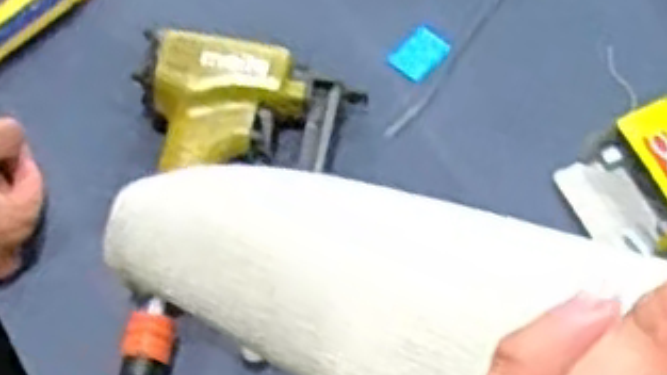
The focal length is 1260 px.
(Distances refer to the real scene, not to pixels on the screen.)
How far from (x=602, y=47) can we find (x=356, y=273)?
47.8 cm

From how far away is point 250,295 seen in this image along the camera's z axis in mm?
410

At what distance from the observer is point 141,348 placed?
720 millimetres

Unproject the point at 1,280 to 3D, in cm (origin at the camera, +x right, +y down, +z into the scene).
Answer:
(-19.6, 5.5, 76.7)

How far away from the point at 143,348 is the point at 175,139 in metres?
0.14

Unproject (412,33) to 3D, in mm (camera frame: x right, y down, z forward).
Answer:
(52, -101, 826)

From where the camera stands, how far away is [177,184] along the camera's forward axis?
0.51m

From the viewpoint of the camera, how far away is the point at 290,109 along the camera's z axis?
78.5 cm

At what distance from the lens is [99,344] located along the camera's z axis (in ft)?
2.59

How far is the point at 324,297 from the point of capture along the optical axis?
0.38 m

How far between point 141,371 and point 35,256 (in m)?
0.11

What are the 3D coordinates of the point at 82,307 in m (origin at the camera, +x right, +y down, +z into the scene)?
(-0.153, 0.074, 0.789)

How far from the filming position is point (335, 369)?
356 millimetres

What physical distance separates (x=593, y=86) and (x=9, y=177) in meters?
0.37

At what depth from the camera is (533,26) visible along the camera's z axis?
82.8 cm

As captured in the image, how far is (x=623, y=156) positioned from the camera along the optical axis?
0.77 m
